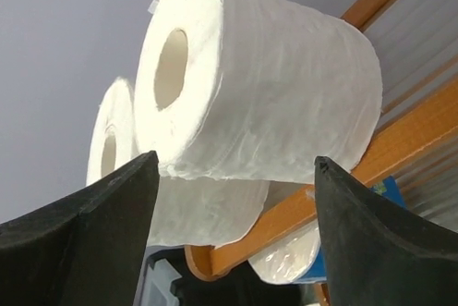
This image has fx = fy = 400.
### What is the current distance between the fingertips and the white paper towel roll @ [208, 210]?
Approx. 12.4 cm

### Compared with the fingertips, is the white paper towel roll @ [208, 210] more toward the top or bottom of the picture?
Bottom

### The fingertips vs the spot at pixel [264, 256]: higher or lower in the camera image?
Higher

